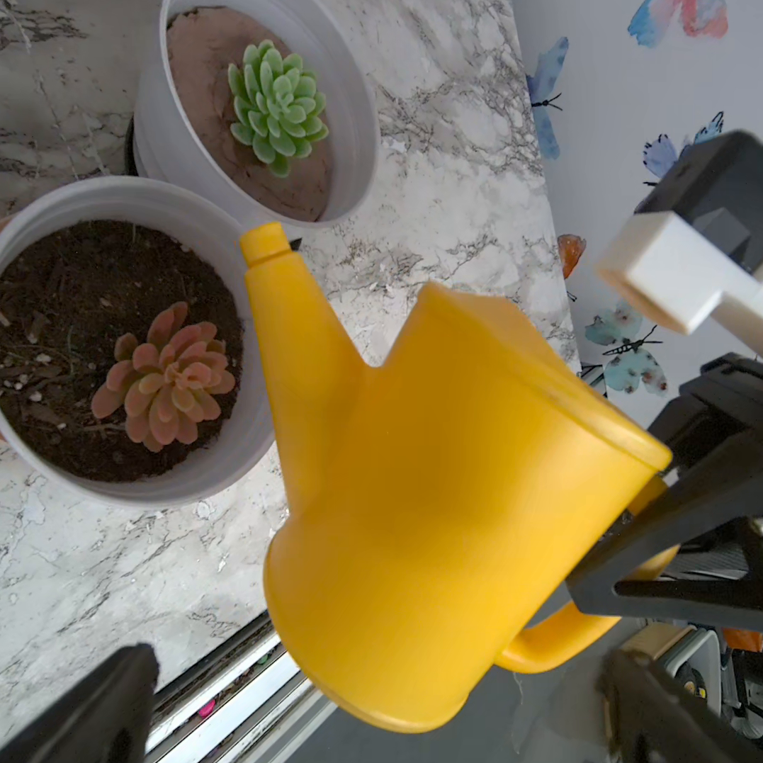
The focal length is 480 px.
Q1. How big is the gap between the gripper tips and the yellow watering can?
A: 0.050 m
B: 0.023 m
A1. A

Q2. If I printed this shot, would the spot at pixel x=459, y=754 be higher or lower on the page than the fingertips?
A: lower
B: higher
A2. A

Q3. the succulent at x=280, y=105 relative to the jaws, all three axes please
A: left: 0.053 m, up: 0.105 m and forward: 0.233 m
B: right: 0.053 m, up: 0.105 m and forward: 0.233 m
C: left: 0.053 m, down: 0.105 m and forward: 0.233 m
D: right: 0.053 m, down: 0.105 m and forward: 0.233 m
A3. A

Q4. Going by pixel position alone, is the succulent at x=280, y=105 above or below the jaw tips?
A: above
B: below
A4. A

